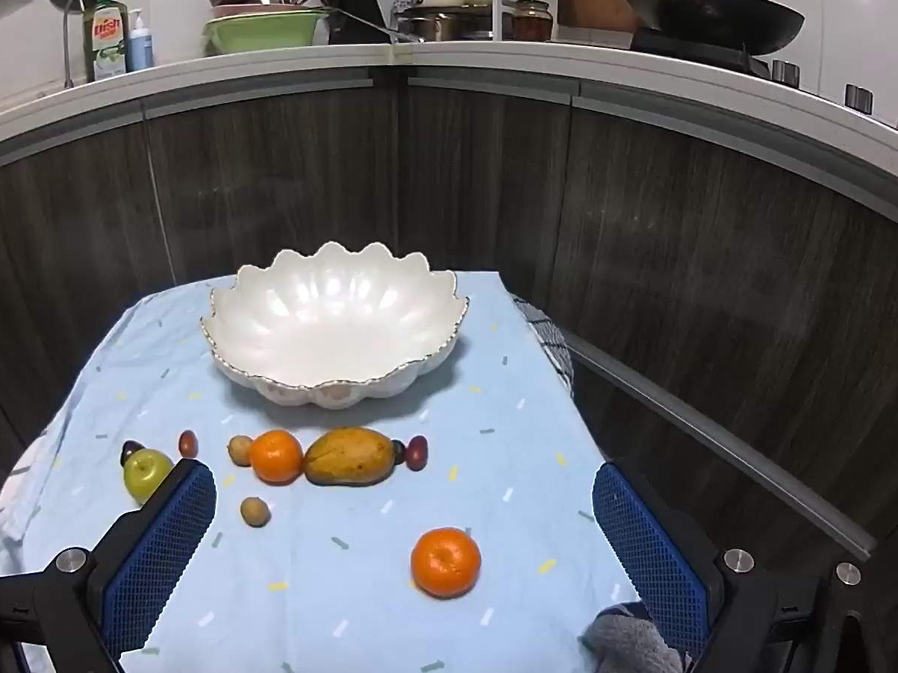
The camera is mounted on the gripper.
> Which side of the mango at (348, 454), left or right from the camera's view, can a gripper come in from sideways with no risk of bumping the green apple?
right
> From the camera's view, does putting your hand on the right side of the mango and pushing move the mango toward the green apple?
yes
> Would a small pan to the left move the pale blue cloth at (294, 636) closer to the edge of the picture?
no
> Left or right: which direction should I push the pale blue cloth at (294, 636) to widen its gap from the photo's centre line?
left
